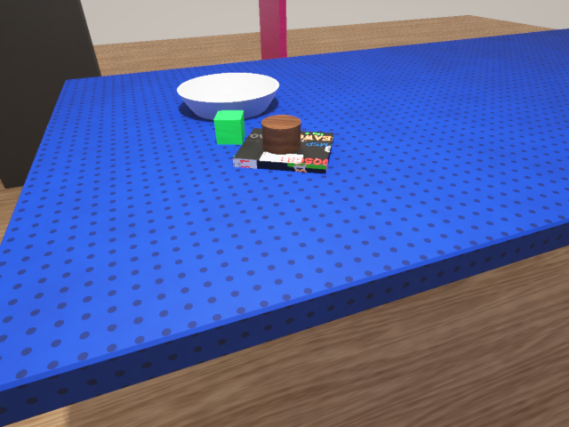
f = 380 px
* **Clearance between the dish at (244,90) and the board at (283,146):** 4.3 cm
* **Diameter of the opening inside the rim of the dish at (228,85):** 12.1 cm
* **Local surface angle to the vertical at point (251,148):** 90°
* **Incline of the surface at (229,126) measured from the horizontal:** 90°
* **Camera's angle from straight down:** 56°
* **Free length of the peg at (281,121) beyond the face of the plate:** 2.5 cm
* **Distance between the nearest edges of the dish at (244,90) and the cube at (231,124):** 2.7 cm
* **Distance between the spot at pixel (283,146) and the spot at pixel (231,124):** 7.0 cm
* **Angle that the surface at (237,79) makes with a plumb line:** 27°
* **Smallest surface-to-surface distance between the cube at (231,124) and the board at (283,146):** 0.6 cm
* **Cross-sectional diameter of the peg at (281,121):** 3.7 cm
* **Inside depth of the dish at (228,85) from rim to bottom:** 2.4 cm
